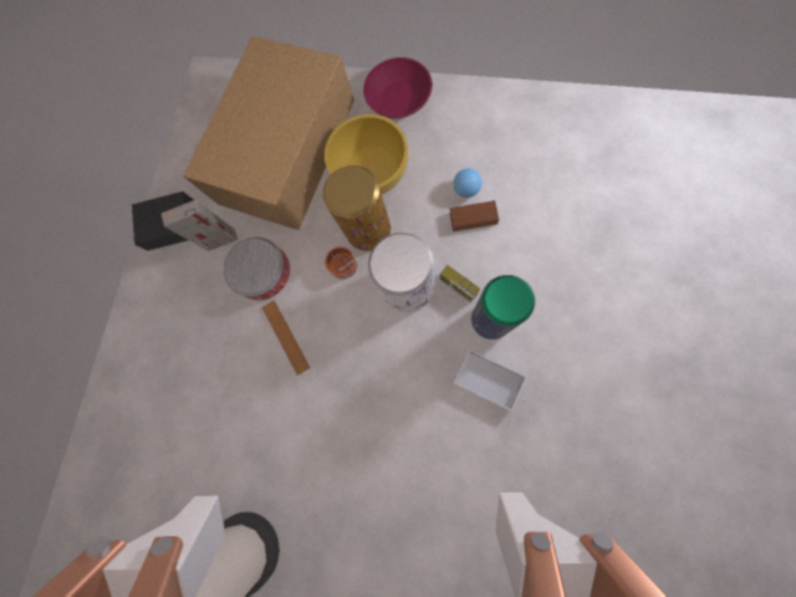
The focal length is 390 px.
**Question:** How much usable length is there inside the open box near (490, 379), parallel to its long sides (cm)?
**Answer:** ~7.3 cm.

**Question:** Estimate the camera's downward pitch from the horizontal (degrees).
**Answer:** ~77 deg.

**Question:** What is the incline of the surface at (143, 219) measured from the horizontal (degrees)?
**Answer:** ~0 deg.

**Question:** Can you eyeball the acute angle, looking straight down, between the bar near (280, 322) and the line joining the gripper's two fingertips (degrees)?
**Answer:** ~59 deg.

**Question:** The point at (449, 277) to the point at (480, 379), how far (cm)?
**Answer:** ~13.7 cm.

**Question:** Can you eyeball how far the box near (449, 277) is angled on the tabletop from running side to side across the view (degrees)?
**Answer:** ~39 deg.

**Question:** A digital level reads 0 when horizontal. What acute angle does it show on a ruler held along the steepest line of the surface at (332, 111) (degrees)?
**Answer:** ~90 deg.

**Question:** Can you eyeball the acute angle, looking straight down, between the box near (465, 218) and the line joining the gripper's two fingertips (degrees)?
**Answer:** ~7 deg.

